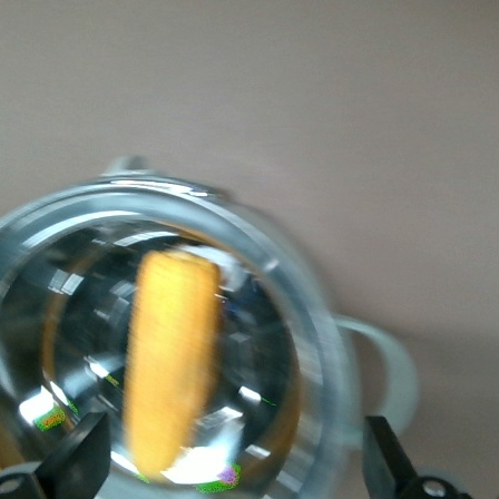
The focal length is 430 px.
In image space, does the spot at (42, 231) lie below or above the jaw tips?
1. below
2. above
2
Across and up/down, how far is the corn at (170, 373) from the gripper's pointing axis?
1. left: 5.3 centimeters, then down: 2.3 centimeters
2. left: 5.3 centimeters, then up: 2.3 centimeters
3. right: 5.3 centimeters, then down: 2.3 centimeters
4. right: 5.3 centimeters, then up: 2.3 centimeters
1
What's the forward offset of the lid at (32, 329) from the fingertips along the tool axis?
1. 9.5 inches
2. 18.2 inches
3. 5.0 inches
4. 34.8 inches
3
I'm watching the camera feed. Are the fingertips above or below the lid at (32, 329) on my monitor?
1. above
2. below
2
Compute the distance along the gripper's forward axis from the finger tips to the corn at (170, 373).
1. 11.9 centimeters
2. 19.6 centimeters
1
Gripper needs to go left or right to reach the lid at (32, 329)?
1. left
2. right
1
